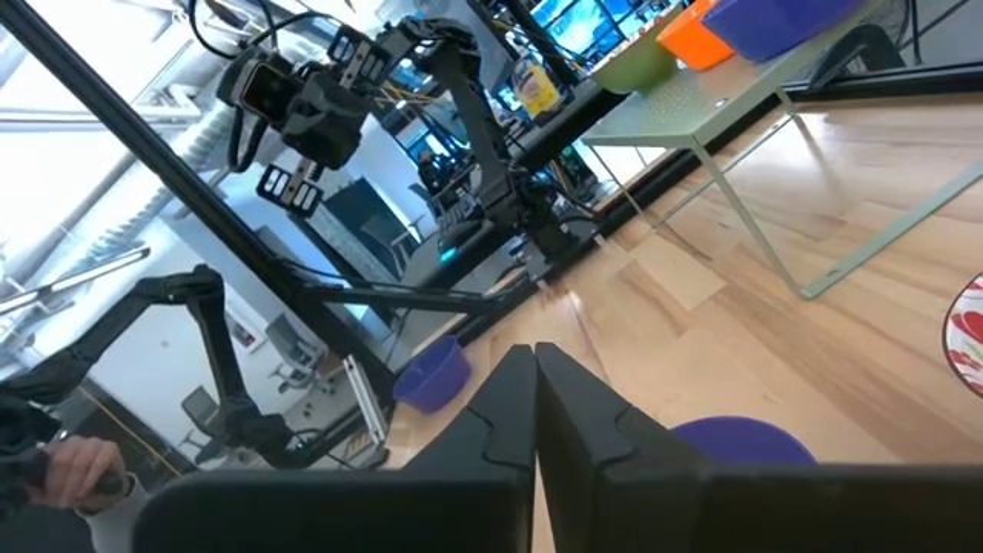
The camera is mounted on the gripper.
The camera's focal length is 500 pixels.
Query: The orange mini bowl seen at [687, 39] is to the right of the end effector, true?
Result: Yes.
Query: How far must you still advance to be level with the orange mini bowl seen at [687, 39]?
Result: 389 millimetres.
